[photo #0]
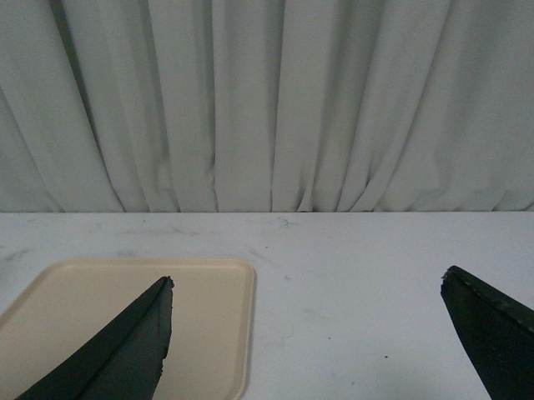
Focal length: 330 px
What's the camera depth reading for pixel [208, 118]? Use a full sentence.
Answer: The camera sees pixel [208, 118] at a depth of 50.8cm.
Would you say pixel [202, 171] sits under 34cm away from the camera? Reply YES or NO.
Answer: NO
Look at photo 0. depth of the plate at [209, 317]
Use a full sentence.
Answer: The plate at [209, 317] sits 41.6cm from the camera.
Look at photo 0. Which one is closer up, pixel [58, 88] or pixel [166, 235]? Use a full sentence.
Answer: Checking pixel [58, 88] against pixel [166, 235], the one with less depth is pixel [58, 88].
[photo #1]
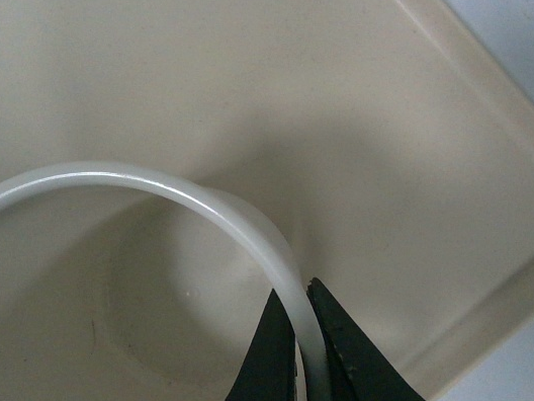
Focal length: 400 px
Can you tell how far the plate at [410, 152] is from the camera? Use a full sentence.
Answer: The estimated depth of the plate at [410, 152] from the camera is 17.7cm.
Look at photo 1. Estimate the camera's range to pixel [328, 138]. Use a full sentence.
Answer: Looking through the camera, pixel [328, 138] is about 17.5cm away.
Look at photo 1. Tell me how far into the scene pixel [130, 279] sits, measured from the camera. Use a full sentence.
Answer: The distance between the lens and pixel [130, 279] is 15.7cm.
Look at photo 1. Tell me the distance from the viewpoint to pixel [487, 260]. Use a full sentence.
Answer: Pixel [487, 260] sits 18.0cm from the camera.
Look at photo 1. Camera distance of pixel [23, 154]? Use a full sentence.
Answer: The image puts pixel [23, 154] at a depth of 17.4cm.
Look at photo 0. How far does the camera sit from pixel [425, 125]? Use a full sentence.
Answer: By my estimate, pixel [425, 125] is 51.3cm from the camera.
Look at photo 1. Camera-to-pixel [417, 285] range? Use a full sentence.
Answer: In camera coordinates, pixel [417, 285] has a depth of 17.9cm.
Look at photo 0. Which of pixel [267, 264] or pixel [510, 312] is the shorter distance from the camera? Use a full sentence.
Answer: The nearer to the camera, of pixel [267, 264] and pixel [510, 312], is pixel [510, 312].
